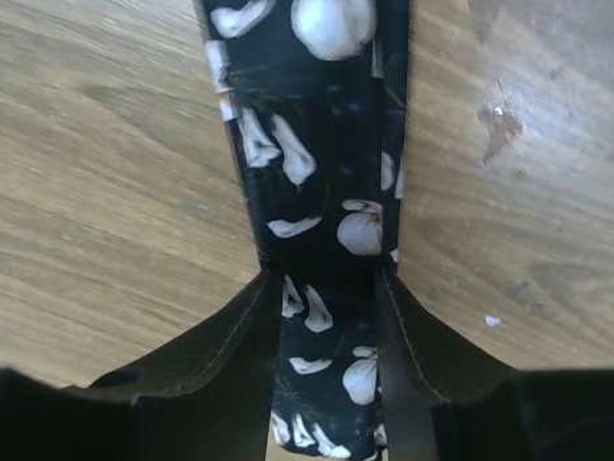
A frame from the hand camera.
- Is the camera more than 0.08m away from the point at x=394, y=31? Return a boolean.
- true
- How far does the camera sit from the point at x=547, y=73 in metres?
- I'd say 0.107m.
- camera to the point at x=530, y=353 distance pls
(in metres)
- It's roughly 0.158m from the lens.
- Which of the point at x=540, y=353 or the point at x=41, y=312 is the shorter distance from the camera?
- The point at x=540, y=353, by the look of it.
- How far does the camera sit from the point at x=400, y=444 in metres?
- About 0.080m from the camera.
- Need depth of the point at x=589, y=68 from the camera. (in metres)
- 0.105m, roughly.
